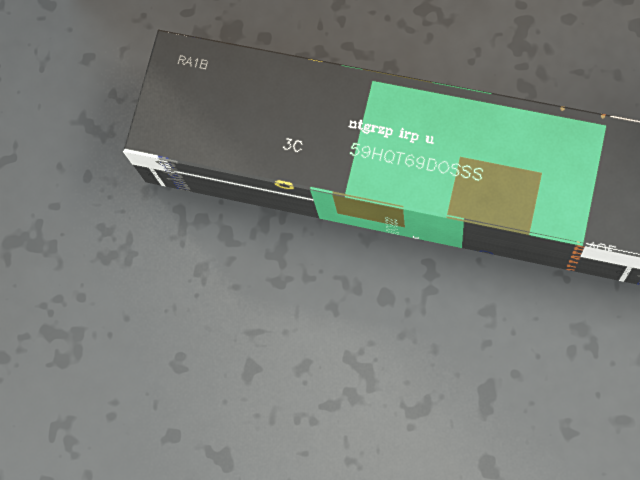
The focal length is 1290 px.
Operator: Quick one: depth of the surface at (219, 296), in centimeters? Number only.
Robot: 44.0
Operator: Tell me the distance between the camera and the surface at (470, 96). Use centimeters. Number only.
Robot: 41.2
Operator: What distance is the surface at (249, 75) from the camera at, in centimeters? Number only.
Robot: 42.1
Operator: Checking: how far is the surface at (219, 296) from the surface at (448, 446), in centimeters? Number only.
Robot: 9.2
